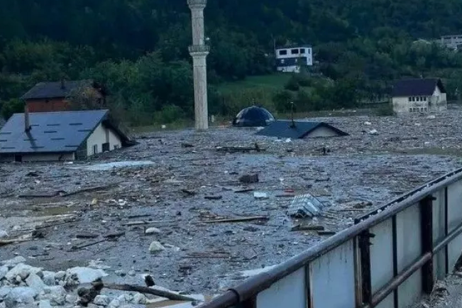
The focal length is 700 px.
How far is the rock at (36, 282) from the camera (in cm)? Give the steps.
Edge pixels: (28, 276), (43, 291)
Physical span ≈ 26.3 cm
Span in the image = sqrt((43 - 28)^2 + (291 - 276)^2) = 21 px
Depth = focal length * physical span / span in the image = 700 * 26.3 / 21 = 876.7 cm
